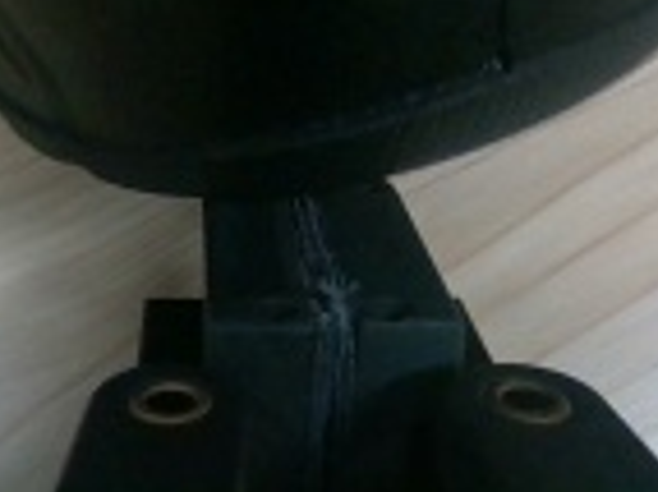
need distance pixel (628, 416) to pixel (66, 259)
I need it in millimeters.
Roughly 71 mm.
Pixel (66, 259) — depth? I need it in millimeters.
Around 125 mm.
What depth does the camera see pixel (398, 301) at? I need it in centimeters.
8.1 cm.
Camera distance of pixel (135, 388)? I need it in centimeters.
Depth: 7.4 cm.
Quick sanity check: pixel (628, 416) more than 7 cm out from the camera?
Yes
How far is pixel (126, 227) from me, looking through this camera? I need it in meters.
The camera is 0.127 m from pixel (126, 227).
